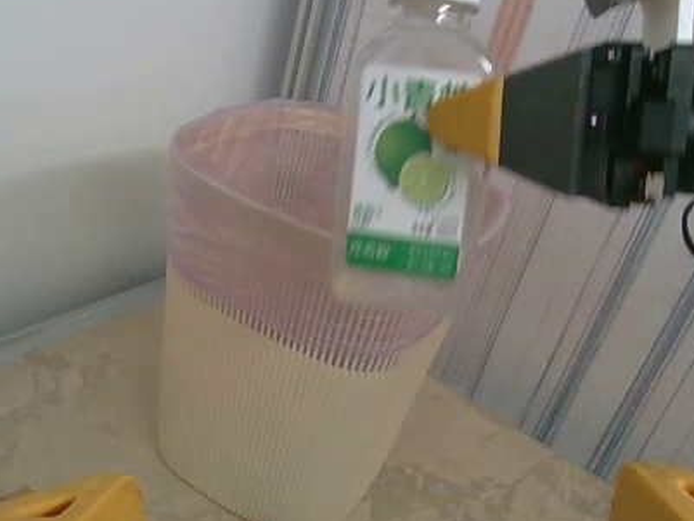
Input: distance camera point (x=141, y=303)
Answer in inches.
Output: 33.7
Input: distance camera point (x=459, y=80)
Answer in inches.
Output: 11.4
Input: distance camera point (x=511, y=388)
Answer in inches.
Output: 33.9
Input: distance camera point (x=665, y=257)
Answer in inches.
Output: 28.1
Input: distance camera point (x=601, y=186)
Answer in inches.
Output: 10.7
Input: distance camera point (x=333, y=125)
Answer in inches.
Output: 26.2
